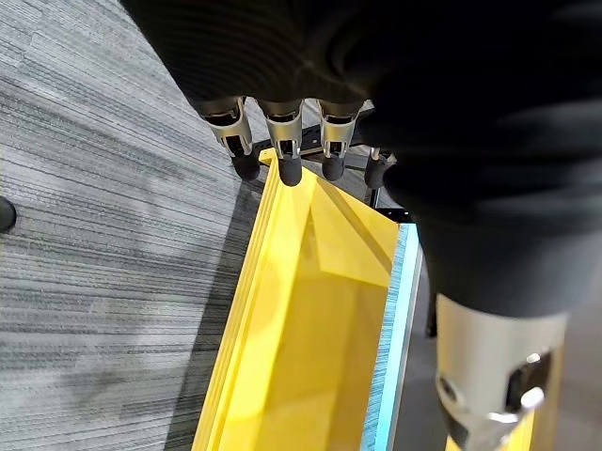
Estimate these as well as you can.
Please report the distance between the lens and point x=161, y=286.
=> Somewhere near 53.8 centimetres.
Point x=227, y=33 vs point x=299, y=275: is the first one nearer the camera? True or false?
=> true
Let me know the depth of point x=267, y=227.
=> Approximately 46.3 centimetres.
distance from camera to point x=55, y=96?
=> Roughly 43.8 centimetres.
